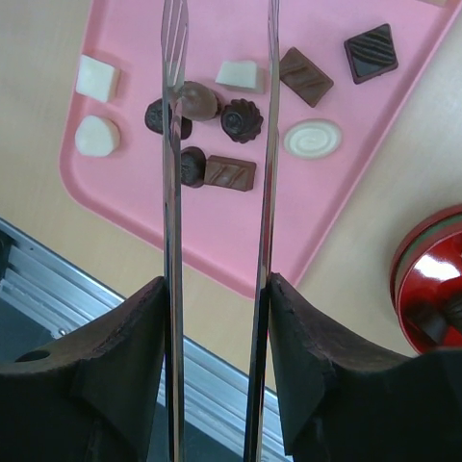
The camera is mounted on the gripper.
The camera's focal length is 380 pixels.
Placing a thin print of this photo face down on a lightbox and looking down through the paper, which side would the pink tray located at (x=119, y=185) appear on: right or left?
right
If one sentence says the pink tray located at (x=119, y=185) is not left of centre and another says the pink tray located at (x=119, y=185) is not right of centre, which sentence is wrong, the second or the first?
the first
